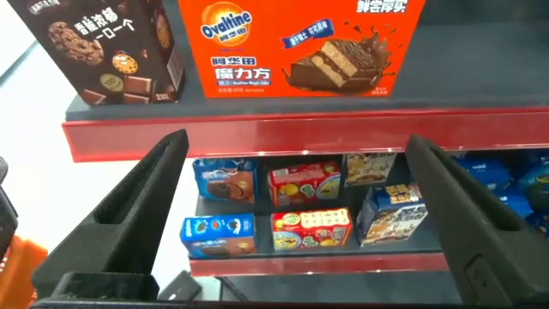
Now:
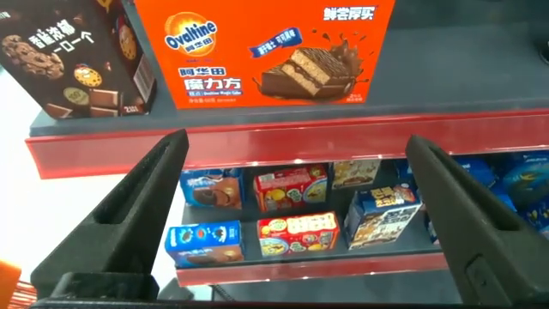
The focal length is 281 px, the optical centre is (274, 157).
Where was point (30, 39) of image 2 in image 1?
[75, 25]
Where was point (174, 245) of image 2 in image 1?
[189, 235]
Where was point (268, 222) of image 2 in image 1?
[281, 216]
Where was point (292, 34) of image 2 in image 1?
[325, 26]
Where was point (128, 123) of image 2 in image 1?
[158, 110]
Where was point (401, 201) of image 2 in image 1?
[416, 198]
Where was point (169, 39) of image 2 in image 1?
[205, 29]
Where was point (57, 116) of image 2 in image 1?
[91, 102]
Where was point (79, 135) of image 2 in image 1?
[111, 120]
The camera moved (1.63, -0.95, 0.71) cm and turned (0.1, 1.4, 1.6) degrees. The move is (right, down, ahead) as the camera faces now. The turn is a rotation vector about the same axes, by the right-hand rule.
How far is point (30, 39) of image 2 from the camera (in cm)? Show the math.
In image 1: (75, 25)
Lens distortion: small
With the camera's turn undone = (75, 25) rotated by (-0.1, -1.4, -1.6) degrees = (61, 29)
Shift in x = 61 - 30 = 31 px
Pixels from centre = 61 - 274 = -213 px
Depth = (focal length · move right - pixels from centre · move ahead) / shift = (281 · 1.63 - (-213) · 0.71) / 31 = (458.03 - (-151.23)) / 31 = 609.26 / 31 = 19.7 cm
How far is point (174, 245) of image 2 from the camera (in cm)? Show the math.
In image 1: (189, 235)
Lens distortion: small
With the camera's turn undone = (189, 235) rotated by (-0.1, -1.4, -1.6) degrees = (184, 239)
Shift in x = 184 - 174 = 10 px
Pixels from centre = 184 - 274 = -90 px
Depth = (focal length · move right - pixels from centre · move ahead) / shift = (281 · 1.63 - (-90) · 0.71) / 10 = (458.03 - (-63.9)) / 10 = 521.93 / 10 = 52.2 cm
